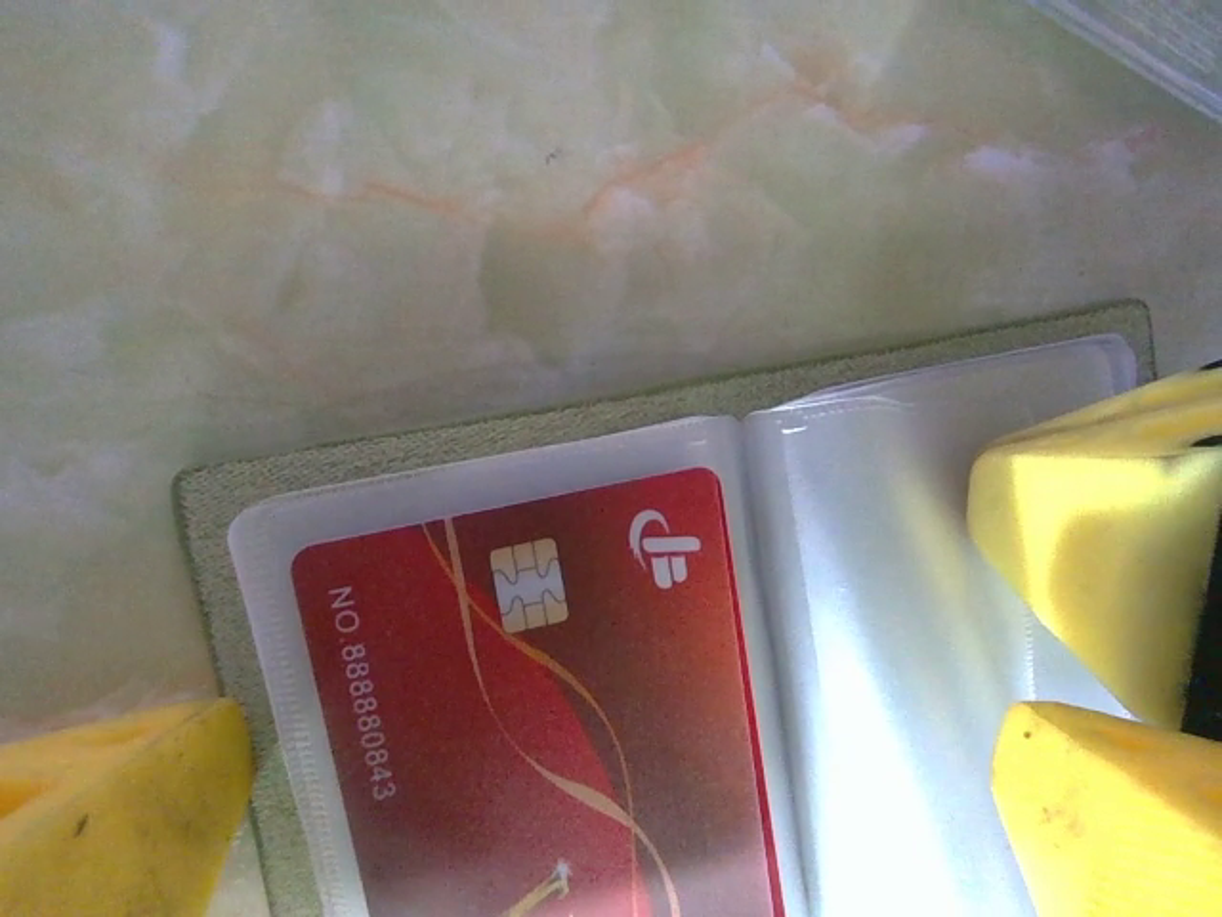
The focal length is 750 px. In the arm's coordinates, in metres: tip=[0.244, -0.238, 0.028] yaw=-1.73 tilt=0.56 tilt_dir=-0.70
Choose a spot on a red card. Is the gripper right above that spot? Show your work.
Red card: pixel (531, 663)
Spot straight below the gripper: (596, 667)
Gap right in the picture ≈ -0.009 m
Gap up in the picture ≈ 0.002 m
Picture right, in the arm's axes = (cos(yaw), sin(yaw)) = (cos(-1.73), sin(-1.73)) = (-0.159, -0.987)
Picture up, in the arm's axes = (-sin(yaw), cos(yaw)) = (0.987, -0.159)
Move = gap right × picture right + gap up × picture up = -0.009 × (-0.159, -0.987) + 0.002 × (0.987, -0.159) = (0.003, 0.009) m
New position = tip + move = (0.244, -0.238) + (0.003, 0.009) = (0.247, -0.229) m
Length of the move = √(0.003² + 0.009²) = 0.009 m
Lined up (within 0.02 m)? 0.009 < 0.02, so yes
